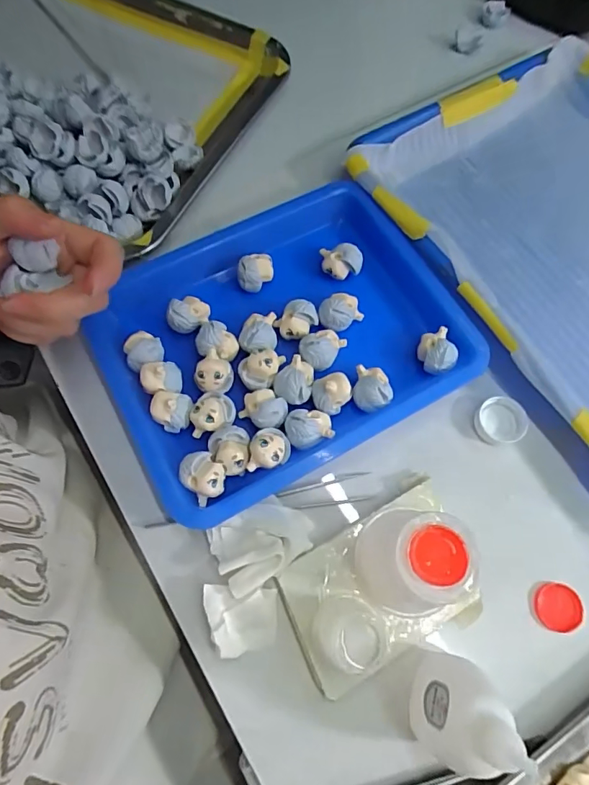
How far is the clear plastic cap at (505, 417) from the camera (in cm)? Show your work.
Edges: (473, 421), (529, 421)
True span ≈ 3.6 cm
Span in pixels = 529 − 473 = 56 px
Focal length ≈ 470 px
Depth = focal length × true span / span in pixels = 470 × 3.6 / 56 = 30.2 cm
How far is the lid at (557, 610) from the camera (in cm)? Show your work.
Edges: (530, 607), (583, 607)
True span ≈ 3.0 cm
Span in pixels = 583 − 530 = 53 px
Depth = focal length × true span / span in pixels = 470 × 3.0 / 53 = 26.6 cm
